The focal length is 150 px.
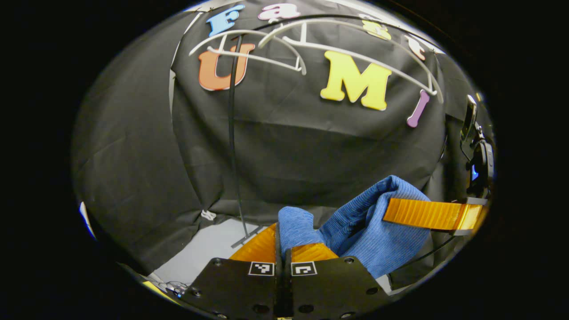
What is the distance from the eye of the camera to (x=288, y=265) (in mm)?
64

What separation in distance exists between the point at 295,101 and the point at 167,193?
91.4 centimetres

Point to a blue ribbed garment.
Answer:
(374, 230)

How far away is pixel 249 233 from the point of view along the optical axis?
856 millimetres

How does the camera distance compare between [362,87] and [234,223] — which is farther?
[234,223]

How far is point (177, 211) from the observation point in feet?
2.347

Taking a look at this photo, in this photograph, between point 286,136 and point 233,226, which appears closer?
point 286,136

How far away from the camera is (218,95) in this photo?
1.749 ft

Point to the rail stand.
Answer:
[232,146]

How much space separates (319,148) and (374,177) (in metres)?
0.382

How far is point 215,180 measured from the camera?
0.821 meters

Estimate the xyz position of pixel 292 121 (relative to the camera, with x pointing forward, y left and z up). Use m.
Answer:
(0.584, -0.039, 0.206)

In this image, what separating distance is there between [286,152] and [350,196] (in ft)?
1.613

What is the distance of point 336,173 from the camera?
0.696m

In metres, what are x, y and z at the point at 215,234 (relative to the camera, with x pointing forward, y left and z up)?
(0.819, 0.494, -0.586)

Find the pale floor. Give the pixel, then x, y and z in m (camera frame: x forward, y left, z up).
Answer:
[209,249], at (0.702, 0.506, -0.664)

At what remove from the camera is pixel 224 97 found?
0.541 m

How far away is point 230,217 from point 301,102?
97.2 cm

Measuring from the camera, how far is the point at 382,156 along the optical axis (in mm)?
607

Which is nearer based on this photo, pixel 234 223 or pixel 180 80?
pixel 180 80
